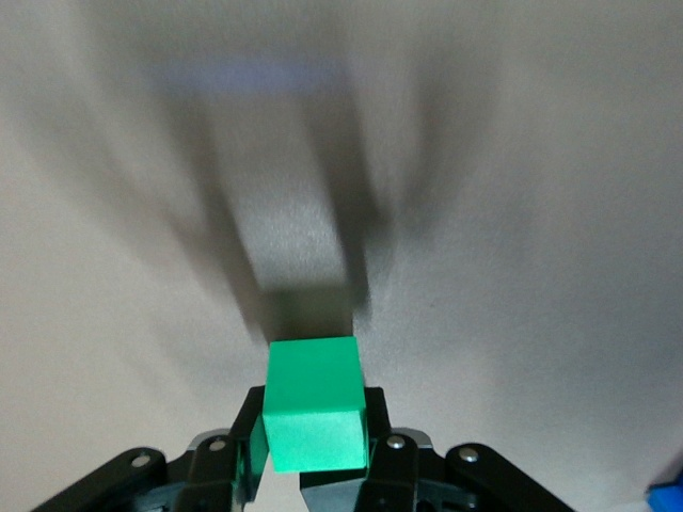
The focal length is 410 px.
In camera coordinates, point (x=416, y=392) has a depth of 202 mm.
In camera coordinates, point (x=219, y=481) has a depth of 93 mm.
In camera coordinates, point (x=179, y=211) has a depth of 138 mm.
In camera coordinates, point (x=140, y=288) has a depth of 154 mm.
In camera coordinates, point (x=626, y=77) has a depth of 127 mm.
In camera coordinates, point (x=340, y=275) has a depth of 159 mm.
